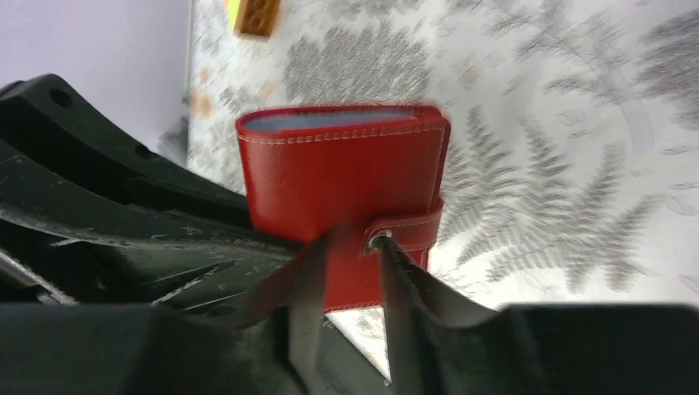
Prompt: How big is the sideways gap from the hand to the brown toy brick at x=255, y=18, and which way? A rough figure will do.
Response: 85 millimetres to the left

Prompt: What's the approach distance from the fingertips to the brown toy brick at x=255, y=18? A rough figure will do.
Response: 243 millimetres

